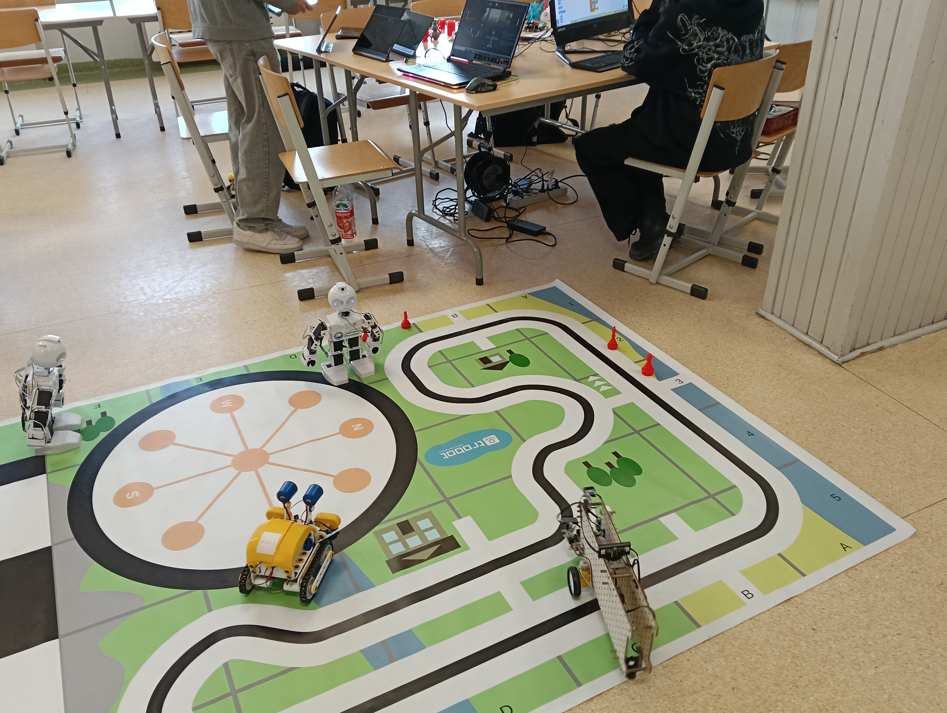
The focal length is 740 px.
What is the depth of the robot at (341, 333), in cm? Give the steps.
Opposite edges: (341, 281), (341, 384)
Actual span ≈ 32.3 cm
Span in the image = 384 − 281 = 103 px
Depth = focal length × actual span ÷ span in the image = 740 × 32.3 ÷ 103 = 232.1 cm
